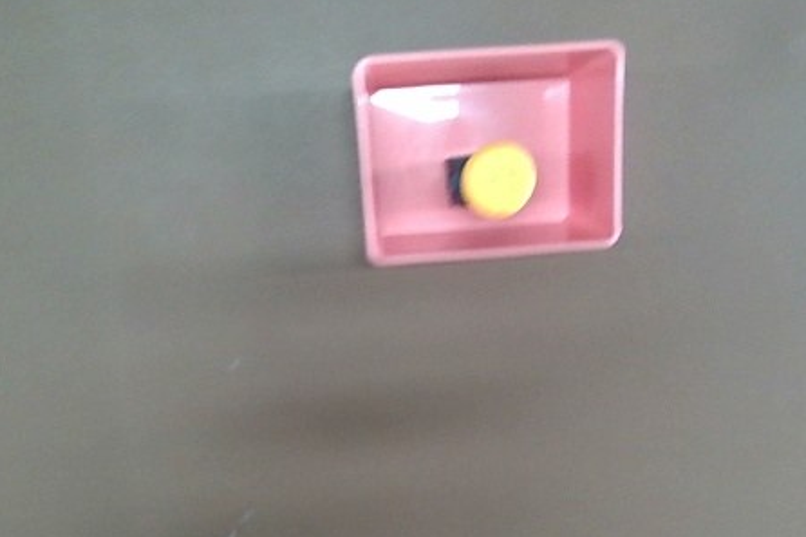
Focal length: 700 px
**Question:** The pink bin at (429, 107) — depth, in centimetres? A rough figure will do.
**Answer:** 44 cm.

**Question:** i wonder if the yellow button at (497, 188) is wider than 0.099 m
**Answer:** No.

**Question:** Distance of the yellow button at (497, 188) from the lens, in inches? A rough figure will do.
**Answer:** 15 in.

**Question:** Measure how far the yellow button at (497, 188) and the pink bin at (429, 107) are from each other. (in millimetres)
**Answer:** 97 mm.

